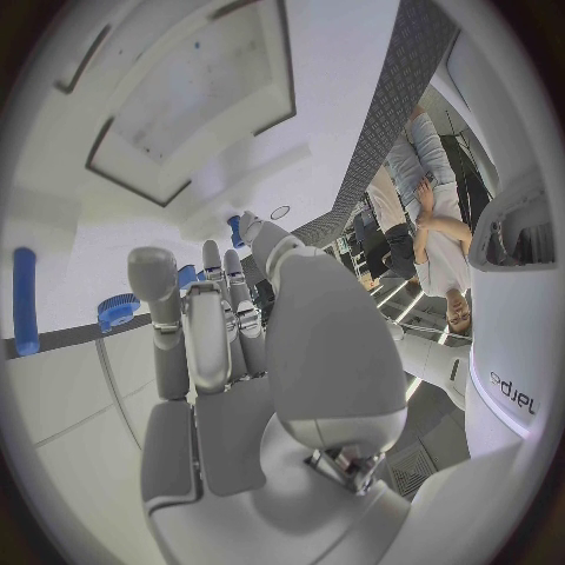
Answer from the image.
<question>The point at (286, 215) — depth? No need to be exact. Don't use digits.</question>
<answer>eighteen centimetres</answer>
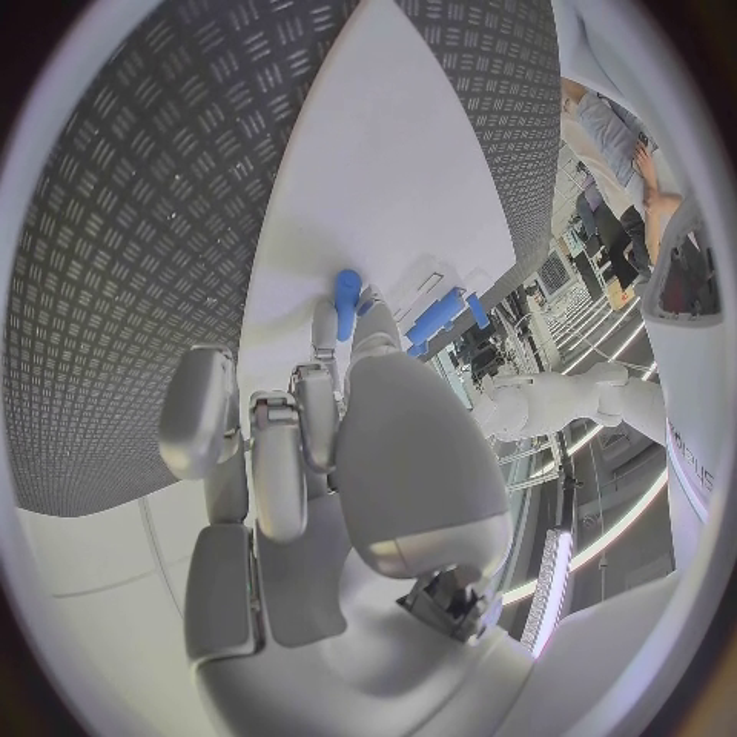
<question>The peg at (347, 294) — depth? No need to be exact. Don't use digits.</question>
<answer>eleven centimetres</answer>
